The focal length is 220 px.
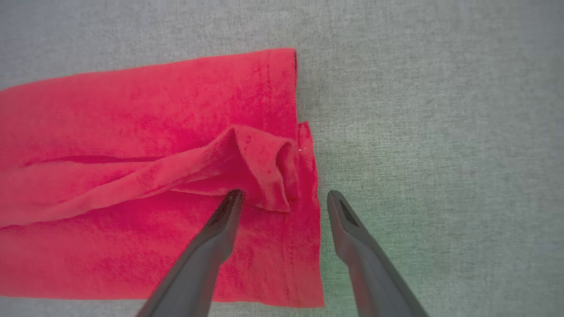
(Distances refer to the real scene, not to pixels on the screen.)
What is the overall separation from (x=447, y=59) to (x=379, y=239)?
0.102m

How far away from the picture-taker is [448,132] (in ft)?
0.363

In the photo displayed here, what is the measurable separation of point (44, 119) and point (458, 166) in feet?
0.751

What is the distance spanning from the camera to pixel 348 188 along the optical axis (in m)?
0.115

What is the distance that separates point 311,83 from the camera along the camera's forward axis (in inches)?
4.74

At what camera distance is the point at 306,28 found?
0.405ft

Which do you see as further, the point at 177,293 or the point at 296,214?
the point at 296,214

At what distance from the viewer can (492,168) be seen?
108 millimetres

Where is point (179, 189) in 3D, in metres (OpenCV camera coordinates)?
(-0.052, 0.016, 0.111)

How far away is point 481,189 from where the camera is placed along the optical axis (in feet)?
0.354

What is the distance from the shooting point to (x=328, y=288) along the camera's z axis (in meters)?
0.116

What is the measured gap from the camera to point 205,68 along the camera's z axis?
11.2cm

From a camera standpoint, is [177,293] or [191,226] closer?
[177,293]

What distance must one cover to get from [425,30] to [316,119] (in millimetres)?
77

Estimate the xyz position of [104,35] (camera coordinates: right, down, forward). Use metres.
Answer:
(-0.111, -0.077, 0.132)

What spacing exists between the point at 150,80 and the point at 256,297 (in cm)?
12.7

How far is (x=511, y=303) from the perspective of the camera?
107 millimetres

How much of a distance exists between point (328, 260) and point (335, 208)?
1.61 inches

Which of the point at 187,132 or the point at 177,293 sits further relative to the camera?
the point at 187,132

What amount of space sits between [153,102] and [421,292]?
172 mm

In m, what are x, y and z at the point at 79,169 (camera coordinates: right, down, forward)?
(-0.109, 0.006, 0.115)
